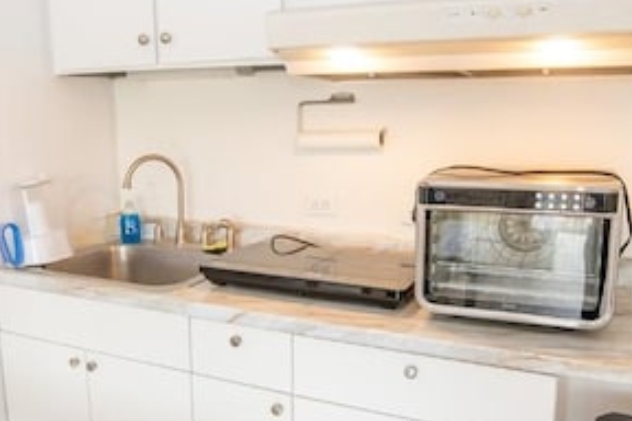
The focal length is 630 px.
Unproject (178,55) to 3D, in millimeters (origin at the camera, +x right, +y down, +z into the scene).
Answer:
(-421, -468, 1888)

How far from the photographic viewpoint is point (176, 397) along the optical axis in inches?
69.1

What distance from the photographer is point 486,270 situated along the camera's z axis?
1511 mm

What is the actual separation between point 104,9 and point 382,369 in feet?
4.62

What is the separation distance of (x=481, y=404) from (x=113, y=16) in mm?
1565

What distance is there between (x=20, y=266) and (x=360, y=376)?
3.91 feet

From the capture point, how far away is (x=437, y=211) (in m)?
1.50

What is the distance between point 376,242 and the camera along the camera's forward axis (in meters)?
2.08

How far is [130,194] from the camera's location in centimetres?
243

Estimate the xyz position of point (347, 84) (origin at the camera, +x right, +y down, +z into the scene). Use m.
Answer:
(0.10, -0.41, 2.08)

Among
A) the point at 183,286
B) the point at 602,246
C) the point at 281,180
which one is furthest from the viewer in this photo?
the point at 281,180

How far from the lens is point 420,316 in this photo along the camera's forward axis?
1574 millimetres

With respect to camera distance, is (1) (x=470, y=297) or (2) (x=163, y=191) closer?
(1) (x=470, y=297)

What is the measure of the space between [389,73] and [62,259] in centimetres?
123

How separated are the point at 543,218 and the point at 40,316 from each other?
59.2 inches

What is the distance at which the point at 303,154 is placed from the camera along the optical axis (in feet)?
7.12

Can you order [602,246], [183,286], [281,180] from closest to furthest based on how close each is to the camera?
1. [602,246]
2. [183,286]
3. [281,180]

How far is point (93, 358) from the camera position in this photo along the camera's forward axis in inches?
73.1

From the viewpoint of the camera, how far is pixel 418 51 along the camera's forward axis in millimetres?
1644

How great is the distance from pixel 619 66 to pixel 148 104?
5.24 feet

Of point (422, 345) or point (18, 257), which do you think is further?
point (18, 257)

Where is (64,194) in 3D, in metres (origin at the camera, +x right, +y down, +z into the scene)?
(-0.92, -0.06, 2.22)
